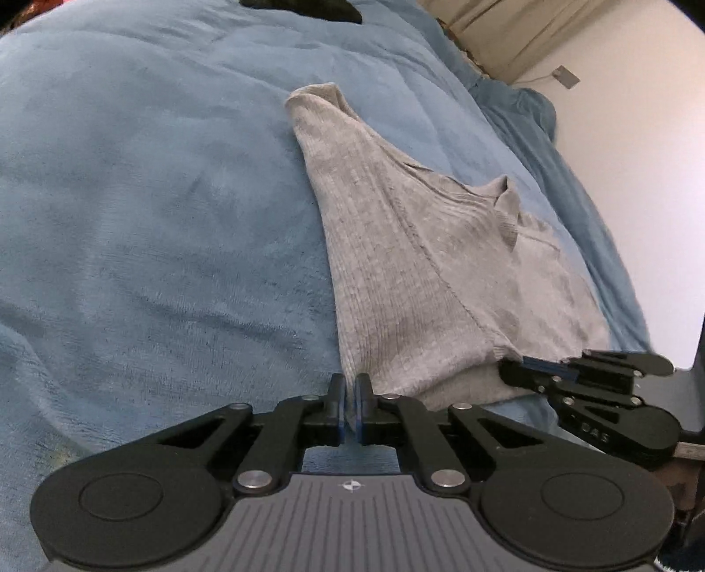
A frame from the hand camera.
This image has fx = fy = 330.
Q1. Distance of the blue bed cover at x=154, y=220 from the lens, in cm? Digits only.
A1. 14.4

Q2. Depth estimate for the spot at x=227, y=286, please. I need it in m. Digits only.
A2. 0.155

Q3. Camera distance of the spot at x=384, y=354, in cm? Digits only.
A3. 17.1

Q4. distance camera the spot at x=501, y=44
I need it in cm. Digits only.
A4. 111.4

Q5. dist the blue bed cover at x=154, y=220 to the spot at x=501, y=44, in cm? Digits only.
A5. 179.9

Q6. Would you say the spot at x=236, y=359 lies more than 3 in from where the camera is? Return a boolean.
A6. True

